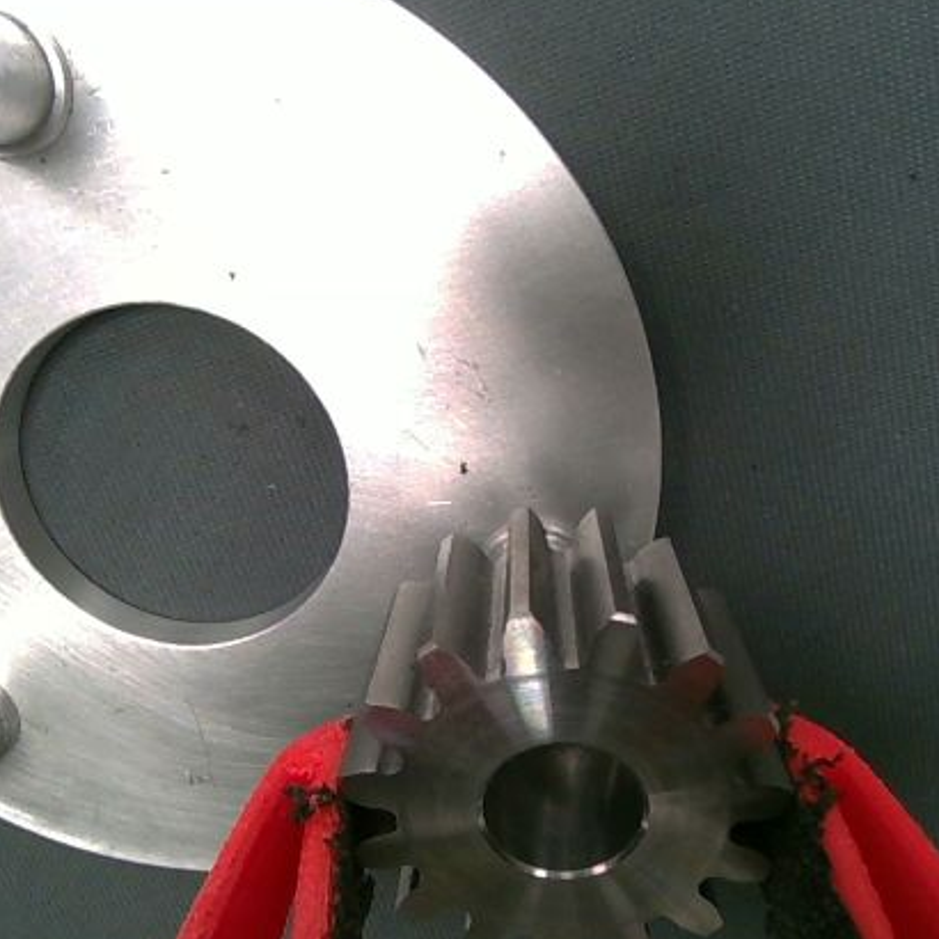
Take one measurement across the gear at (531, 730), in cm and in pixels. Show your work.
Physical size ≈ 3.9 cm
Opposite edges: (372, 684), (783, 805)
Size in the image = √((783 − 372)² + (805 − 684)²) = 428 px
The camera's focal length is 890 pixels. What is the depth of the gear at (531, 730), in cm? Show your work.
Distance from the camera = focal length × physical size ÷ size in the image = 890 × 3.9 ÷ 428 = 8.1 cm
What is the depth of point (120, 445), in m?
0.129
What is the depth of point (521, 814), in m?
0.083
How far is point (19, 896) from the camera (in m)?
0.162
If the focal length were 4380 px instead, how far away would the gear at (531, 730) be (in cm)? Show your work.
Distance from the camera = focal length × physical size ÷ size in the image = 4380 × 3.9 ÷ 428 = 39.9 cm
